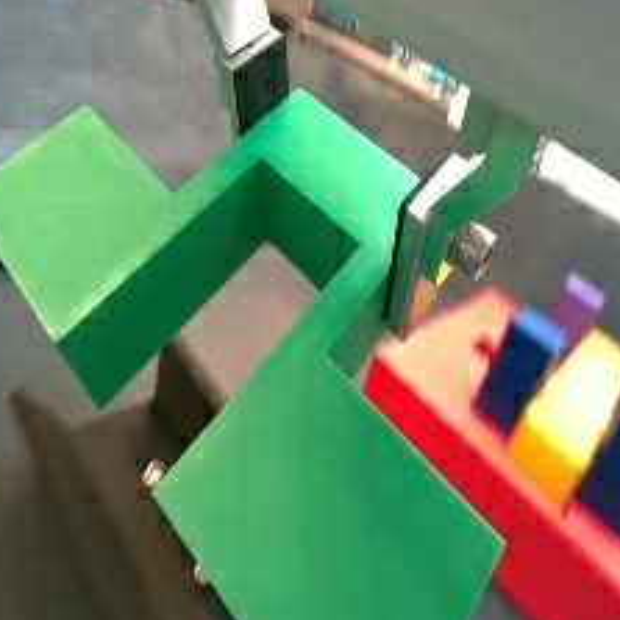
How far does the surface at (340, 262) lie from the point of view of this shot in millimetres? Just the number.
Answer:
132
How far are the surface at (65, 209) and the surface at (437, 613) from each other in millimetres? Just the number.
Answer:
124
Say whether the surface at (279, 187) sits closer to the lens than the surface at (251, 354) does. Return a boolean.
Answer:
true
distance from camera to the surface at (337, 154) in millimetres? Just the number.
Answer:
137
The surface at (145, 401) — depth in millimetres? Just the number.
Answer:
269
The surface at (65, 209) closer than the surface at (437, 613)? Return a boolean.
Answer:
false
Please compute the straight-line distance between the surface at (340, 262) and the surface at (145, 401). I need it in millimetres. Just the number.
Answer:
185
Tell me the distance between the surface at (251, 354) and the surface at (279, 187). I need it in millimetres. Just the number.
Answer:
225
